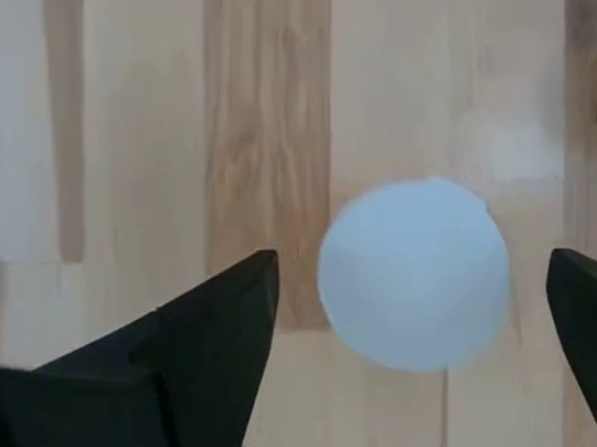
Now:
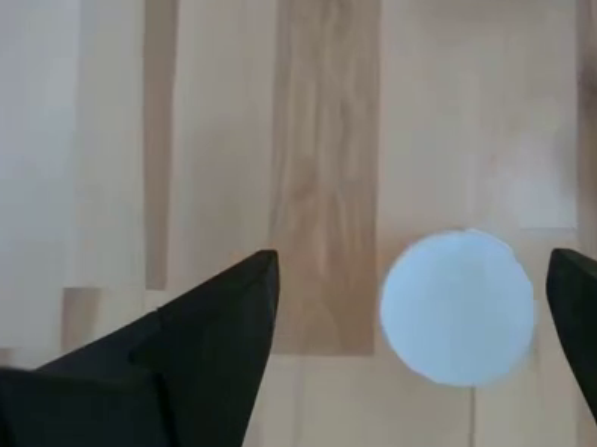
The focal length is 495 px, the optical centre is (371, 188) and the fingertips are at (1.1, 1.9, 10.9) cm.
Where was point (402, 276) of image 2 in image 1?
[351, 232]
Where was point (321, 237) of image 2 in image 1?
[266, 192]
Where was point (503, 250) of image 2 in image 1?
[476, 205]
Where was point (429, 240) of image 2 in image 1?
[384, 190]
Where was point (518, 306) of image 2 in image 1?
[493, 273]
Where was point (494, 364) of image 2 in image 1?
[466, 345]
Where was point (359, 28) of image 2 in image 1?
out of view
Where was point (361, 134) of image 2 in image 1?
[309, 68]
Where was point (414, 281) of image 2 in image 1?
[368, 240]
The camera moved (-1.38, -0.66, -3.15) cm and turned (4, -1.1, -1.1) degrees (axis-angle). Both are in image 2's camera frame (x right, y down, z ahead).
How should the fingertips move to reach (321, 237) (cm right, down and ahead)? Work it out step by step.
Match in image 1: (266, 192)
Lens distortion: small
With the camera's turn undone = (266, 192) rotated by (-4, 1.1, 1.1) degrees = (275, 225)
Shift in x = 275 − 321 = -46 px
Pixels from centre = 275 − 371 = -96 px
Depth = (focal length × move right − pixels from centre × move ahead) ÷ shift = (495 × (-1.38) − (-96) × (-3.15)) ÷ (-46) = (-683.1 − 302.4) ÷ (-46) = -985.5 ÷ (-46) = 21.4 cm
Right of the camera = (x − centre x) × depth ÷ focal length = (321 − 371) × 21.4 ÷ 495 = -2.2 cm
Down from the camera = (y − centre y) × depth ÷ focal length = (237 − 188) × 21.4 ÷ 495 = 2.1 cm
From the fingertips = (right, down, depth) − fingertips = (-2.2, 2.1, 21.4) − (1.1, 1.9, 10.9) = (-3.3, 0.2, 10.5) cm
Between the fingers? no
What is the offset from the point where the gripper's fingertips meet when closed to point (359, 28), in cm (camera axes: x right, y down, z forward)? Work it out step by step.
Match in image 1: out of view, so can't triangulate
Depth by eye ≈ 21.8 cm
Right of the camera = (x − centre x) × depth ÷ focal length = (359 − 371) × 21.8 ÷ 495 = -0.5 cm
Down from the camera = (y − centre y) × depth ÷ focal length = (28 − 188) × 21.8 ÷ 495 = -7.0 cm
From the fingertips = (right, down, depth) − fingertips = (-0.5, -7.0, 21.8) − (1.1, 1.9, 10.9) = (-1.6, -8.9, 10.9) cm
Between the fingers? no
